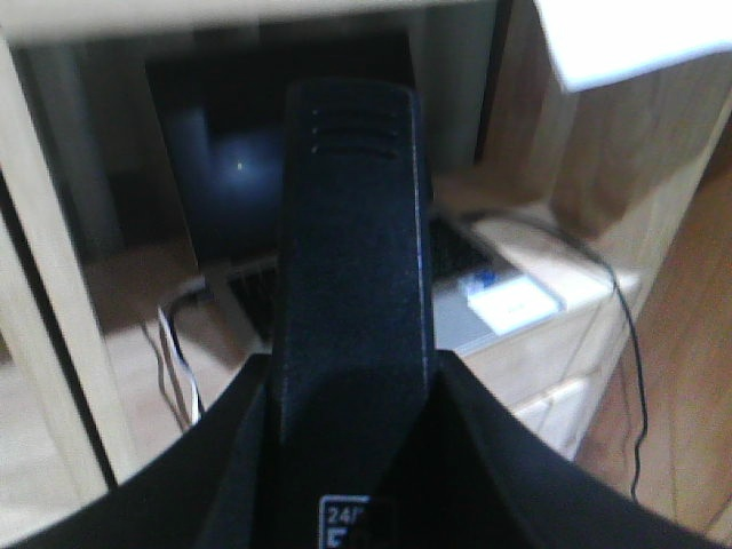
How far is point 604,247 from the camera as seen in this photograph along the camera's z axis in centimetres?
67.0

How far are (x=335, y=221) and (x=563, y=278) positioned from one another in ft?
1.821

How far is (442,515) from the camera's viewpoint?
0.088m

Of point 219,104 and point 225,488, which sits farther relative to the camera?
point 219,104

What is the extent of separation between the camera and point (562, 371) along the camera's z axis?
65.9 cm

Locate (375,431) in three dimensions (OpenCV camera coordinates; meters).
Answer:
(0.004, 0.032, 0.098)

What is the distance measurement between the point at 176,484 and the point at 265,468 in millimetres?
23

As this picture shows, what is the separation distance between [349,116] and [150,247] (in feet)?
1.833

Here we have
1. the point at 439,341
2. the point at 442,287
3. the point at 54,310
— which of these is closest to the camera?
the point at 54,310

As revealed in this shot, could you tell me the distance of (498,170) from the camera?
2.673 ft

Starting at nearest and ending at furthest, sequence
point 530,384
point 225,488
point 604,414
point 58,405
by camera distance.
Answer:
point 225,488 < point 58,405 < point 530,384 < point 604,414

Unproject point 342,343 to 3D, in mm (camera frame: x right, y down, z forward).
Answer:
(-2, 18, 107)

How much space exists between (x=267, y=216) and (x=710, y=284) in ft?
1.616

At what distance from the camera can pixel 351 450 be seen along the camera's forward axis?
0.313ft

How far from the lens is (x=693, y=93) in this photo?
54.3 centimetres

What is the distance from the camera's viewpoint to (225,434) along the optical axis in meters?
0.082

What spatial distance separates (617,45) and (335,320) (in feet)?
0.983

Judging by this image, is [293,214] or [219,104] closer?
[293,214]

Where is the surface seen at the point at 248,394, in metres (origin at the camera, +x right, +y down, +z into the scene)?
(-0.017, 0.024, 0.094)

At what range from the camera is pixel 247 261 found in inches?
23.66

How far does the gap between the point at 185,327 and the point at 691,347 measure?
1.890ft

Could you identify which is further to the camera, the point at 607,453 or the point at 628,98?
the point at 607,453

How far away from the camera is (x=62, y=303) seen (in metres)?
0.301
